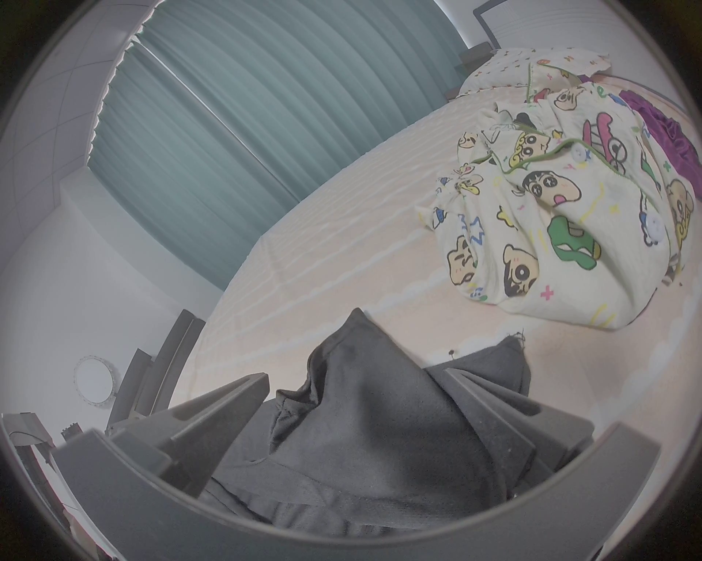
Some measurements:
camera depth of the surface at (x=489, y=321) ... 12 cm.
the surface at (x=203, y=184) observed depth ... 129 cm.
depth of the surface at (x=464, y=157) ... 22 cm.
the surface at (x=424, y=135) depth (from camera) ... 48 cm.
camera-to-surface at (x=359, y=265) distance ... 26 cm.
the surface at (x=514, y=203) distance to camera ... 12 cm.
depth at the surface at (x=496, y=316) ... 11 cm.
